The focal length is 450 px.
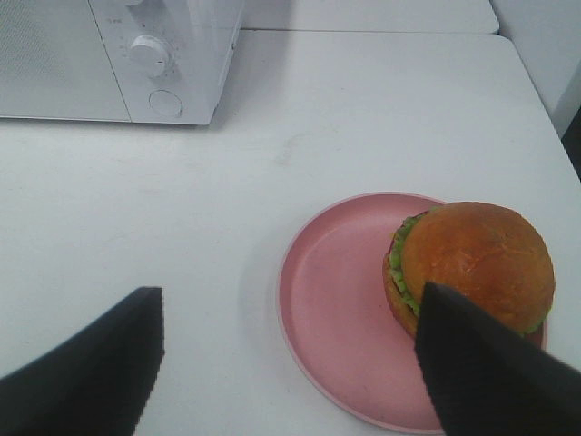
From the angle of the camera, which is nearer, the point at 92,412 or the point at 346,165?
the point at 92,412

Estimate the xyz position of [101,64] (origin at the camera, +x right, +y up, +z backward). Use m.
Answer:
(-0.196, 0.141, -0.474)

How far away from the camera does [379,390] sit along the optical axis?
0.339 m

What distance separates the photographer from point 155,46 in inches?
17.23

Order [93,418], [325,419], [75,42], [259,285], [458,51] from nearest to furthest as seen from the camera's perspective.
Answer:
[93,418]
[325,419]
[259,285]
[75,42]
[458,51]

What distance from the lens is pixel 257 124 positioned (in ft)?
1.793

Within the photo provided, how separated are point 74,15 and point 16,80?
0.393 feet

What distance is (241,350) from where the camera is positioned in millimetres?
364

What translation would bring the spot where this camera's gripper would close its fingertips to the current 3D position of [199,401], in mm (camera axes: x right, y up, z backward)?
(-68, -118, -219)

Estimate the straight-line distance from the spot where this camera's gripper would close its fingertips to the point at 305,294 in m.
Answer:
0.278

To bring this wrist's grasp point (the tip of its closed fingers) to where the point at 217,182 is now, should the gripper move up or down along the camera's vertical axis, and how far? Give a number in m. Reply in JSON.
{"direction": "up", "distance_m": 0.051}

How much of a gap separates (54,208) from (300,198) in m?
0.251

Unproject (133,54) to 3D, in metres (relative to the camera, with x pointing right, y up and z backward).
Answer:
(-0.151, 0.141, -0.441)

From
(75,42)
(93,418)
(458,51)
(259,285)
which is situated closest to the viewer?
(93,418)

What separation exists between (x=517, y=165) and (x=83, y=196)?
46.3cm

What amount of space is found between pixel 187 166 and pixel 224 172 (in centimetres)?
4.3

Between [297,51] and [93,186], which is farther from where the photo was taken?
[297,51]

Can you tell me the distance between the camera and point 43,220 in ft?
1.495

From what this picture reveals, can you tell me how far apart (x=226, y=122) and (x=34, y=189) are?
8.66 inches

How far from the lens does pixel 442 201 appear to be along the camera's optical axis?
42.0 cm

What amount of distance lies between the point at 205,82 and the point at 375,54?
0.271m

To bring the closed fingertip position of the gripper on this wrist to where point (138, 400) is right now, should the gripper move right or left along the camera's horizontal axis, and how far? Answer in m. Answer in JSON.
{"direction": "left", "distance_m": 0.034}

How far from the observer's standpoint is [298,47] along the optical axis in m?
0.656

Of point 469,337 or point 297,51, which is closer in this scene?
point 469,337

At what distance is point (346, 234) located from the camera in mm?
422

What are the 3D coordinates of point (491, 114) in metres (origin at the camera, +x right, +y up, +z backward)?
(0.243, 0.104, -0.552)

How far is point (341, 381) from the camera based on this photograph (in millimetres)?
341
